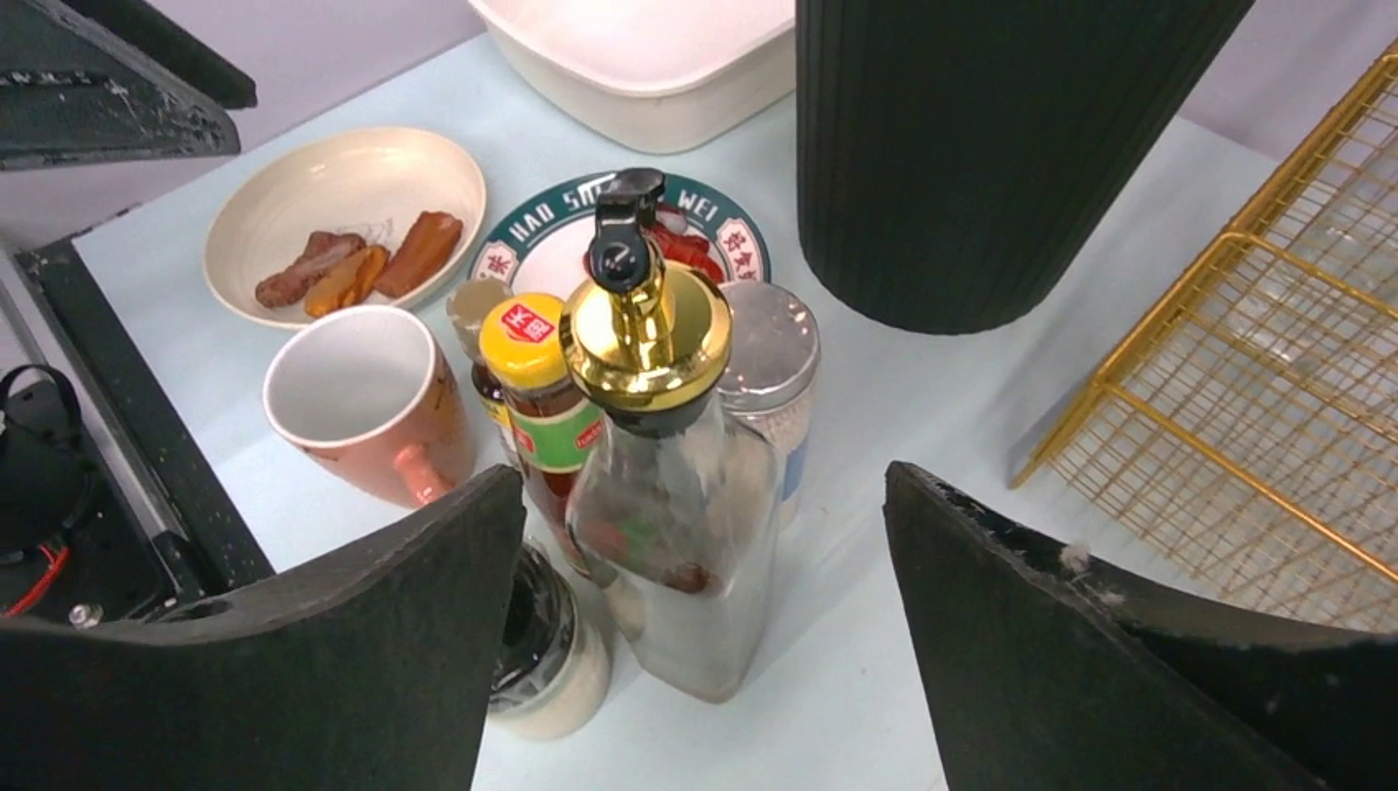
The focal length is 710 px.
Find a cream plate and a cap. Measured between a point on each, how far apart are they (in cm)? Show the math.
Cream plate: pixel (356, 182), depth ~ 54.8 cm
Cap: pixel (521, 350), depth ~ 22.7 cm
Offset across the image ~ 26.2 cm
Depth offset = 54.8 - 22.7 = 32.1 cm
Distance = sqrt(offset across the image**2 + depth offset**2) = sqrt(26.2**2 + 32.1**2) = 41.4 cm
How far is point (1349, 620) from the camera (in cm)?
34.9
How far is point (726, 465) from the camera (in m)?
0.18
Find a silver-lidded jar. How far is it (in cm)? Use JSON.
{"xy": [769, 378], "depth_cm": 26.5}
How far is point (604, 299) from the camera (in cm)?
12.4
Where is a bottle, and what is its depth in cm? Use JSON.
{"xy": [671, 506], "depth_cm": 18.0}
